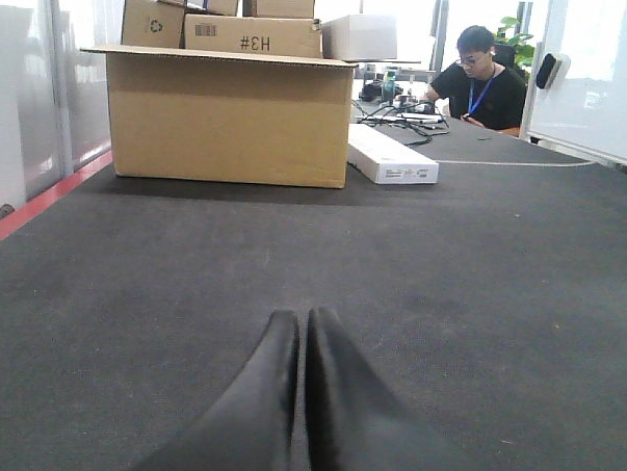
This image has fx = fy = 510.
The front-to-back separation from the spot at pixel [383, 35] back to the spot at pixel [95, 6] is 13 inches.
Depth comparison of the spot at pixel [342, 160] and the spot at pixel [249, 344]: the farther is the spot at pixel [342, 160].
The estimated depth of the spot at pixel [439, 265] from the camera is 27 inches.
The spot at pixel [530, 321] sits 22 inches from the camera.
Relative to the camera, the spot at pixel [63, 78] sits at a depth of 40 inches.
